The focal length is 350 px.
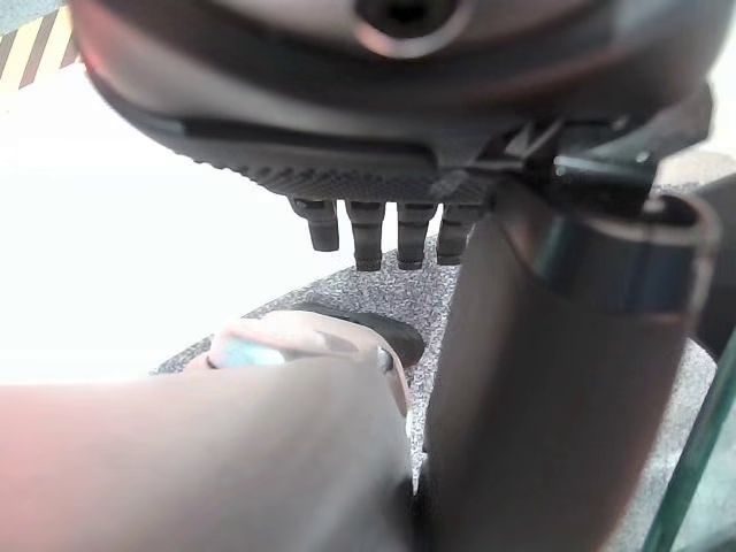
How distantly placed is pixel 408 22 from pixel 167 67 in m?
0.04

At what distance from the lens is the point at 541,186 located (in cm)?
6.8

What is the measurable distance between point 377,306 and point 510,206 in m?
0.47

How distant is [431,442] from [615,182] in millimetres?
81

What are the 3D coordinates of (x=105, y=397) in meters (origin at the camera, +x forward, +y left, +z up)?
(0.102, 0.083, -0.032)

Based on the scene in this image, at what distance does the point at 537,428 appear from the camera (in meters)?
0.08

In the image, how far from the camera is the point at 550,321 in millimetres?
71

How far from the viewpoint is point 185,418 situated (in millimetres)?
108

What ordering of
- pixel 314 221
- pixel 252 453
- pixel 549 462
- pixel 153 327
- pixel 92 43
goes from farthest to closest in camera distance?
pixel 153 327 → pixel 314 221 → pixel 252 453 → pixel 549 462 → pixel 92 43

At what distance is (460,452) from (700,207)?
78 millimetres

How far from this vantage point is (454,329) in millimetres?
94

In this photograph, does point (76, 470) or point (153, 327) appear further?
point (153, 327)

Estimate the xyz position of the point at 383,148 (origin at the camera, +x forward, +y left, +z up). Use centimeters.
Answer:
(6.8, 0.0, 2.7)

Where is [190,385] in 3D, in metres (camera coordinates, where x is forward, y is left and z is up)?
(0.119, 0.067, -0.033)

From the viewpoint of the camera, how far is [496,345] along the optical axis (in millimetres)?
81

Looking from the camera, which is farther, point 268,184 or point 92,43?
point 268,184

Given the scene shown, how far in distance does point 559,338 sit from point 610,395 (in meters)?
0.02

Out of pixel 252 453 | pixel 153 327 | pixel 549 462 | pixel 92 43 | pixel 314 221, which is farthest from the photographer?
pixel 153 327

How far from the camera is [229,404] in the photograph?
118mm

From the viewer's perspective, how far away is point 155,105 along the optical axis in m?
0.07

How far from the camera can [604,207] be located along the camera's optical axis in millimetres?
62

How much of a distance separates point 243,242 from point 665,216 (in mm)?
525
